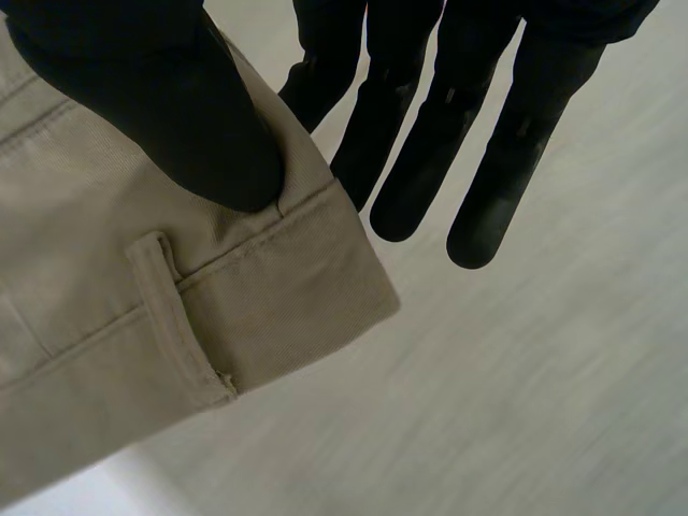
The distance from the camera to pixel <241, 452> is 58.7 cm.
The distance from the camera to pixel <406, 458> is 56.5 cm.
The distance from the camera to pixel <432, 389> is 57.2 cm.
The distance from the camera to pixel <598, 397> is 55.3 cm.
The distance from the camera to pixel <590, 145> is 59.0 cm.
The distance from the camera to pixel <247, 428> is 59.0 cm.
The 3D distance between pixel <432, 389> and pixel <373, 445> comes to 11.0 cm.
